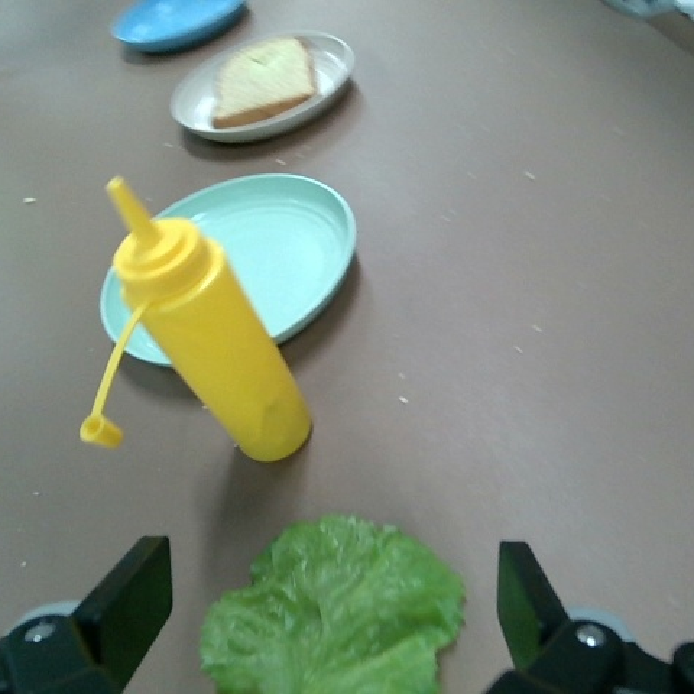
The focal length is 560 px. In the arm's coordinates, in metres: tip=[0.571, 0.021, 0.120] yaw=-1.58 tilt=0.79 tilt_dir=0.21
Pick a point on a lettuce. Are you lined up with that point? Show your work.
Lettuce: at (349, 607)
Going straight down, the gripper lands at: (405, 627)
Gap right in the picture ≈ -0.026 m
Gap up in the picture ≈ 0.010 m
Picture right, in the arm's axes = (cos(yaw), sin(yaw)) = (cos(-1.58), sin(-1.58)) = (-0.009, -1.000)
Picture up, in the arm's axes = (-sin(yaw), cos(yaw)) = (1.000, -0.009)
Move = gap right × picture right + gap up × picture up = -0.026 × (-0.009, -1.000) + 0.010 × (1.000, -0.009) = (0.010, 0.026) m
Goal = tip + move = (0.571, 0.021) + (0.010, 0.026) = (0.581, 0.047) m
Distance to move = √(0.010² + 0.026²) = 0.028 m
Lined up (within 0.02 m)? 0.028 ≥ 0.02, so no
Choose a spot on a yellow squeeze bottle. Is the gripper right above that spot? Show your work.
Yellow squeeze bottle: at (181, 288)
Going straight down, the gripper lands at: (405, 627)
Gap right in the picture ≈ -0.064 m
Gap up in the picture ≈ 0.105 m
Picture right, in the arm's axes = (cos(yaw), sin(yaw)) = (cos(-1.58), sin(-1.58)) = (-0.009, -1.000)
Picture up, in the arm's axes = (-sin(yaw), cos(yaw)) = (1.000, -0.009)
Move = gap right × picture right + gap up × picture up = -0.064 × (-0.009, -1.000) + 0.105 × (1.000, -0.009) = (0.106, 0.063) m
Goal = tip + move = (0.571, 0.021) + (0.106, 0.063) = (0.677, 0.084) m
Distance to move = √(0.106² + 0.063²) = 0.123 m
Lined up (within 0.02 m)? 0.123 ≥ 0.02, so no
